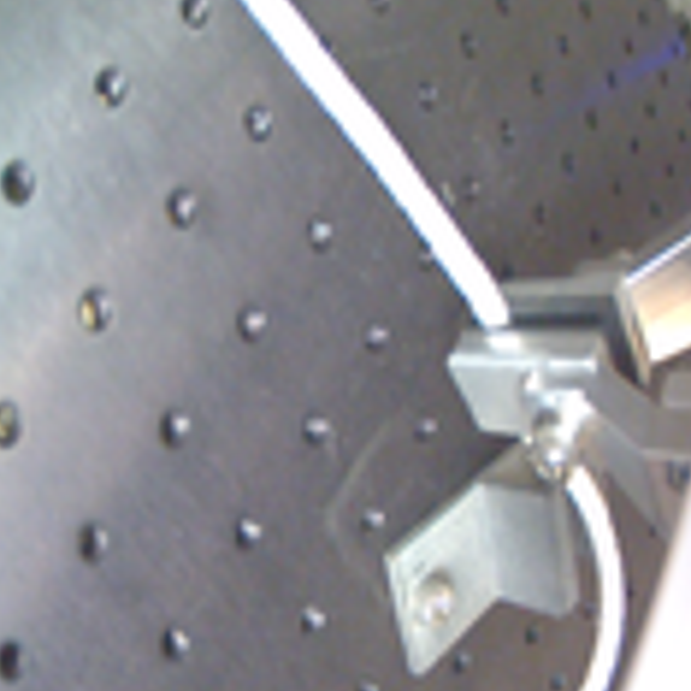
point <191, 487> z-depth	129 millimetres
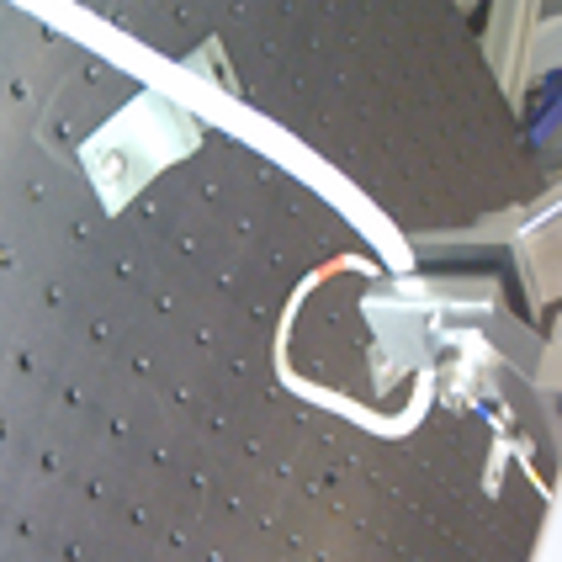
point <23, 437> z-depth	223 millimetres
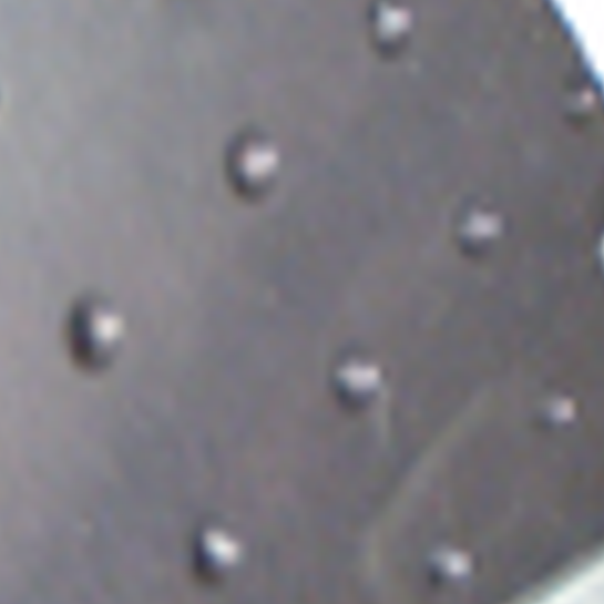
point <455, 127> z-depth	146 millimetres
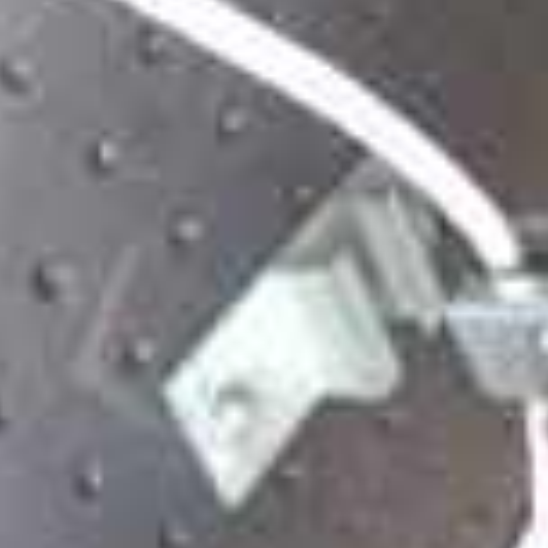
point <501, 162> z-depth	247 millimetres
